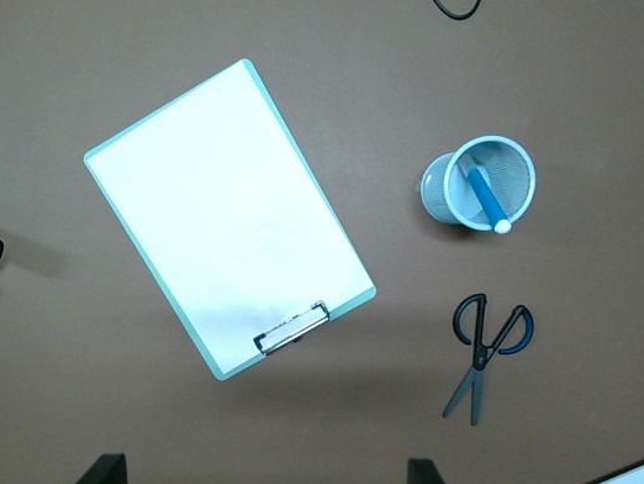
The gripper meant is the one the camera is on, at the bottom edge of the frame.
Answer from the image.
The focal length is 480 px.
Operator: Test item: indicate whether the clipboard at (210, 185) is located left or right of the gripper. Use a full sentence.
Robot: The side of the gripper that the clipboard is on is the left.
Operator: Am I supposed to move up or down in my camera frame to point at the clipboard? Use a full sentence.
Robot: To point right at the clipboard, the image-frame shift for the gripper is up.
Operator: Along the approach vector, what's the offset from the TCP to the clipboard? Use a full sentence.
Robot: Along the tool axis, the clipboard sits beyond the tool tip by 16.0 inches.
